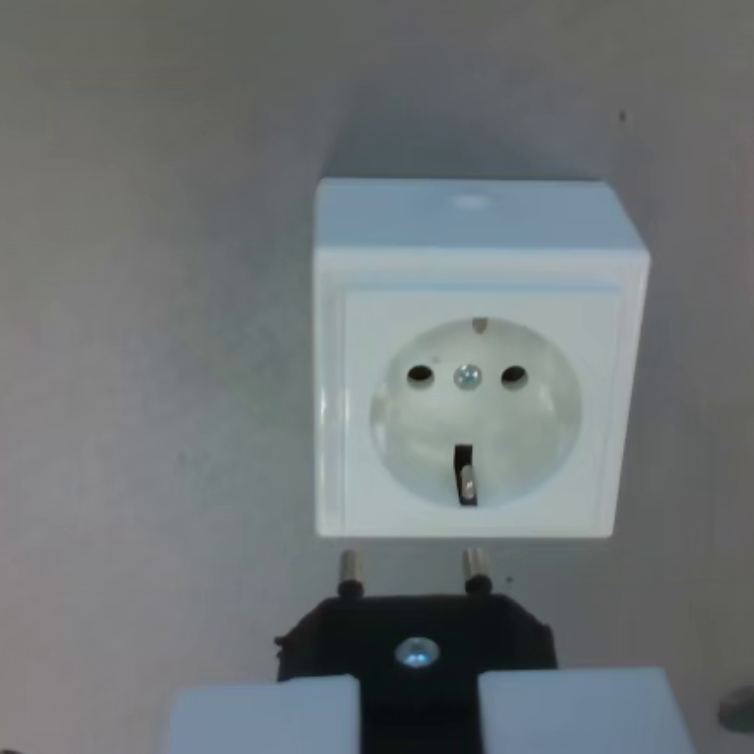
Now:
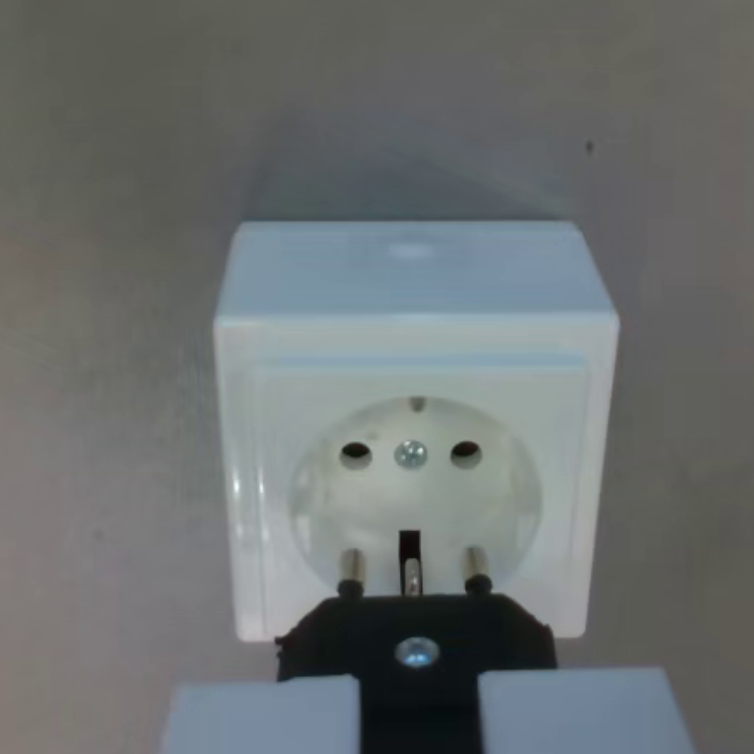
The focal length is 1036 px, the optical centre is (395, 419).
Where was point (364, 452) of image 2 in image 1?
[428, 375]
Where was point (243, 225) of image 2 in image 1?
[325, 180]
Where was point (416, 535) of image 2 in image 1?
[469, 448]
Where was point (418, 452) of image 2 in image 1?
[473, 375]
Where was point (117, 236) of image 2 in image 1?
[212, 191]
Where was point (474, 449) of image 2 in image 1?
[521, 373]
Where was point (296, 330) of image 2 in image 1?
[381, 260]
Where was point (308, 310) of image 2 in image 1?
[390, 244]
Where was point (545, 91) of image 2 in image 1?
[585, 69]
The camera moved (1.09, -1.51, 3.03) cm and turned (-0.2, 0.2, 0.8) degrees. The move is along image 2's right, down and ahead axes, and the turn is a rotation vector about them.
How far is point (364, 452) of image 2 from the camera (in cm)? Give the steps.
Match in image 1: (428, 375)
Lens distortion: small
Corrected for the turn = (428, 375) rotated by (0.2, -0.2, -0.8) degrees = (424, 371)
Disparity in y = 371 - 452 = -81 px
Pixels from centre = 371 - 419 = -48 px
Depth = (focal length * move down - pixels from centre * move ahead) / disparity = (1036 * (-1.51) - (-48) * 3.03) / (-81) = (-1564.36 - (-145.44)) / (-81) = -1418.92 / (-81) = 17.5 cm
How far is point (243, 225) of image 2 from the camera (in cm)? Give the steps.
Match in image 1: (325, 180)
Lens distortion: small
Corrected for the turn = (325, 180) rotated by (0.2, -0.2, -0.8) degrees = (318, 177)
Disparity in x = 318 - 243 = 75 px
Pixels from centre = 318 - 395 = -77 px
Depth = (focal length * move right - pixels from centre * move ahead) / disparity = (1036 * 1.09 - (-77) * 3.03) / 75 = (1129.24 - (-233.31)) / 75 = 1362.55 / 75 = 18.2 cm
